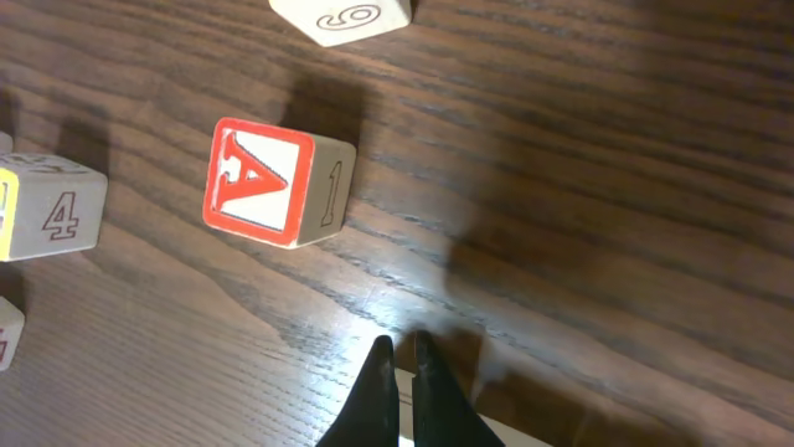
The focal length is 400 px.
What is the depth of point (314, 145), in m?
0.099
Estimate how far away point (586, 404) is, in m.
0.115
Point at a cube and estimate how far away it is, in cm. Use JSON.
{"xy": [259, 180], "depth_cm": 10.3}
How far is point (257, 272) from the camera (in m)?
0.141
